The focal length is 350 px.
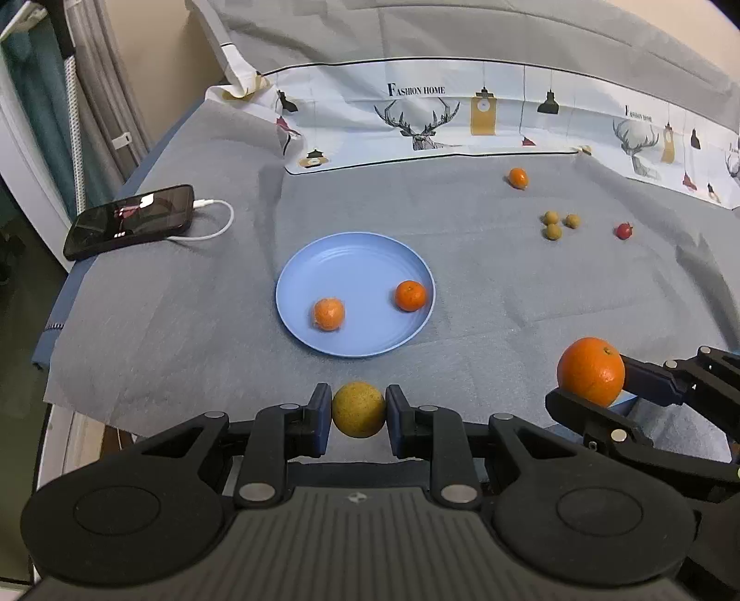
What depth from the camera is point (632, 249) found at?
1.623 feet

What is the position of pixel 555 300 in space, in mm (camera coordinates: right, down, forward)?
(277, -11, 437)

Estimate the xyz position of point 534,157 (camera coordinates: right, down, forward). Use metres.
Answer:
(0.370, -0.323, 0.619)

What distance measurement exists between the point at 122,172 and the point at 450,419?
38.61 inches

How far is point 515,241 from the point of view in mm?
509

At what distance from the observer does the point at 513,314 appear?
42.7cm

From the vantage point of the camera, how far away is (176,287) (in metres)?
0.299

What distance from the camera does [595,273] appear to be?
46.4cm

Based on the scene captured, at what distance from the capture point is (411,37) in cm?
53.9

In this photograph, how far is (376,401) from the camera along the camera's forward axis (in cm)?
12.9

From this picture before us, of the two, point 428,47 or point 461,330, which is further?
point 428,47

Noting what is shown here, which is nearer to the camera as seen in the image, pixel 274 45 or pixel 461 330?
pixel 461 330

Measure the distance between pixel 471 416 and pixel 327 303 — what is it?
8.25 inches

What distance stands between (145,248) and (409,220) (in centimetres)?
39.1

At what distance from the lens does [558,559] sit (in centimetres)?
3.7

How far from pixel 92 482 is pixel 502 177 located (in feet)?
2.325

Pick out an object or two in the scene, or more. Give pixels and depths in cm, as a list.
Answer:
- blue plate (324,259): 47.5 cm
- printed white cloth (486,120): 66.9 cm
- red tomato (623,230): 50.4 cm
- black phone (132,220): 30.3 cm
- yellow-brown round fruit (359,408): 12.6 cm
